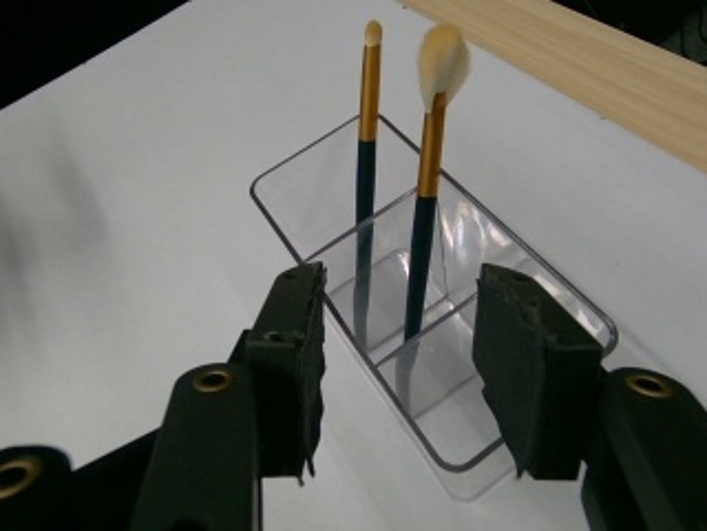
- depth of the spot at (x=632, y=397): 2.6 inches
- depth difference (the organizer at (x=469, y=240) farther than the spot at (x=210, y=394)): 4.6 inches
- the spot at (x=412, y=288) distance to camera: 7.8 inches
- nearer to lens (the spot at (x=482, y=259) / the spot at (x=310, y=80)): the spot at (x=482, y=259)
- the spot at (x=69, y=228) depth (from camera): 14.0 inches
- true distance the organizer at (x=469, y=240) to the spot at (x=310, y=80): 10.0 inches
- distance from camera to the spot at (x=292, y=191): 7.9 inches
